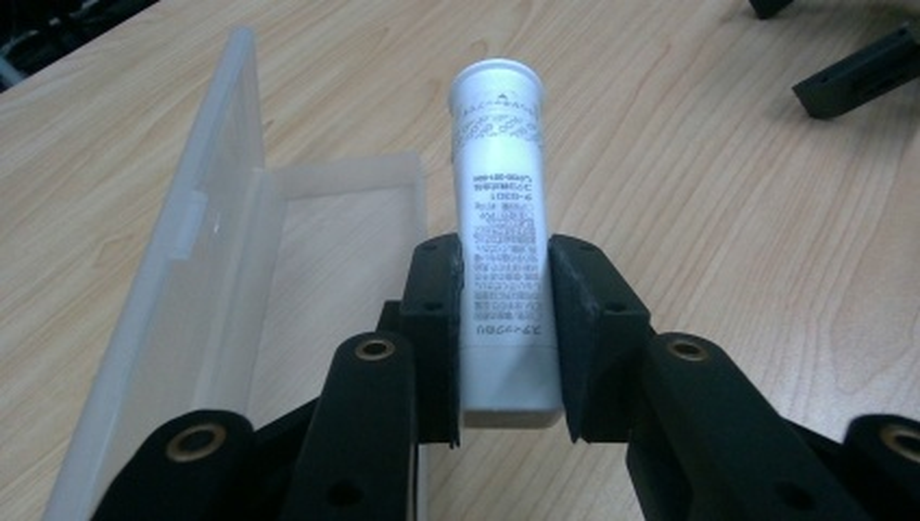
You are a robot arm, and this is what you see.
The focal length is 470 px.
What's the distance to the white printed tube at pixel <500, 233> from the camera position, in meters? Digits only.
0.101
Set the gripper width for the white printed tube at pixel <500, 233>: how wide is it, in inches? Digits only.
0.7
